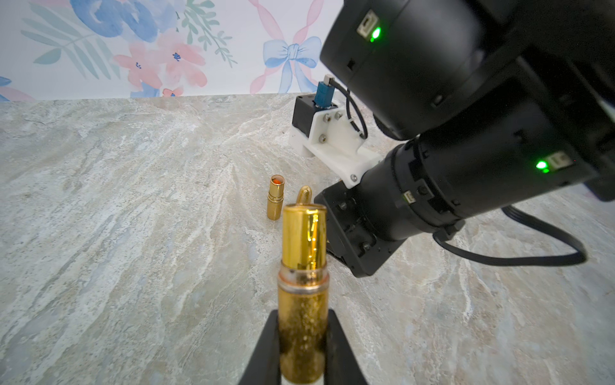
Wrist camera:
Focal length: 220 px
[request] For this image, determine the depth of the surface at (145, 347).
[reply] 17.5 centimeters
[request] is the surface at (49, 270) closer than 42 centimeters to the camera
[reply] yes
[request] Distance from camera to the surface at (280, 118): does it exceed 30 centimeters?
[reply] yes
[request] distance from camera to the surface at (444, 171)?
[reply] 11.6 centimeters
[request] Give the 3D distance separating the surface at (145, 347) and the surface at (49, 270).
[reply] 12.0 centimeters
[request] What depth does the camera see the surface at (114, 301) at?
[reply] 19.1 centimeters
